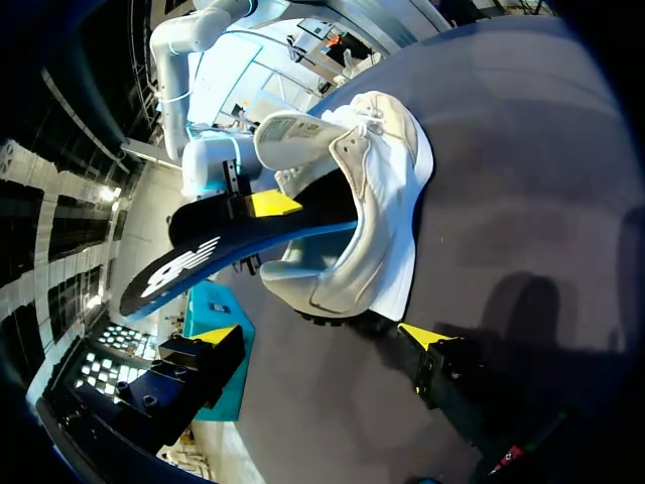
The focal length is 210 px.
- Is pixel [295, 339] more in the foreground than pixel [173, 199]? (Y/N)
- Y
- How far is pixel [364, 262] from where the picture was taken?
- Close to 6.1 inches.
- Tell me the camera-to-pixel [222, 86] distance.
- The camera is 55.4 inches from pixel [222, 86].
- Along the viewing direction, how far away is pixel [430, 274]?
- Its depth is about 6.6 inches.
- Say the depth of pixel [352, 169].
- I'd estimate 5.8 inches.
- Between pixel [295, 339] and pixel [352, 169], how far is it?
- It's about 10.0 inches.
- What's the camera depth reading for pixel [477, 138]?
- Around 5.9 inches.
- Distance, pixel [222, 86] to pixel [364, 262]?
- Estimated: 85.7 inches.
